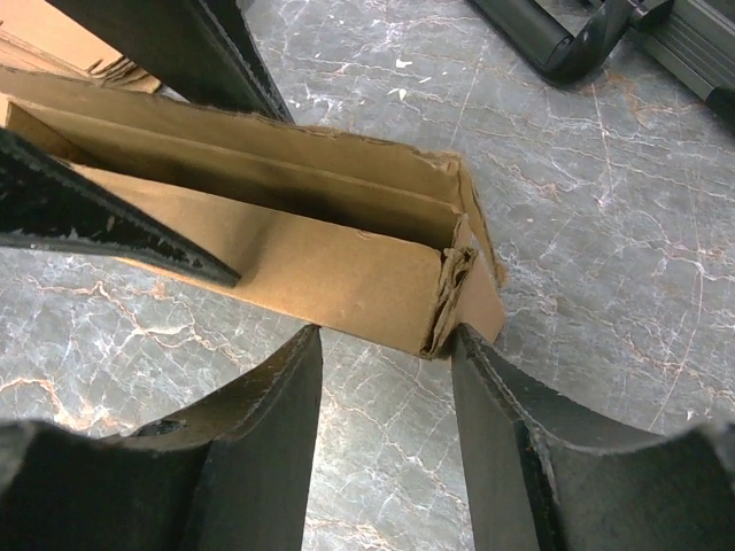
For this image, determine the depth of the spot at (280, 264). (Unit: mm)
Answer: Looking through the camera, the spot at (280, 264) is about 144 mm away.
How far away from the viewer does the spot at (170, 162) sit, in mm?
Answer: Along the camera's viewing axis, the spot at (170, 162) is 169 mm out.
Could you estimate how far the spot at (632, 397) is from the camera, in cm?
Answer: Measured from the camera, the spot at (632, 397) is 22.6 cm away.
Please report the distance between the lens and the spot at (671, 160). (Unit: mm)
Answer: The range from the camera to the spot at (671, 160) is 261 mm.
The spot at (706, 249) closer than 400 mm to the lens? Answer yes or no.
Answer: Yes.
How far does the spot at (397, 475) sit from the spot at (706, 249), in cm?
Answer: The spot at (706, 249) and the spot at (397, 475) are 19.1 cm apart.
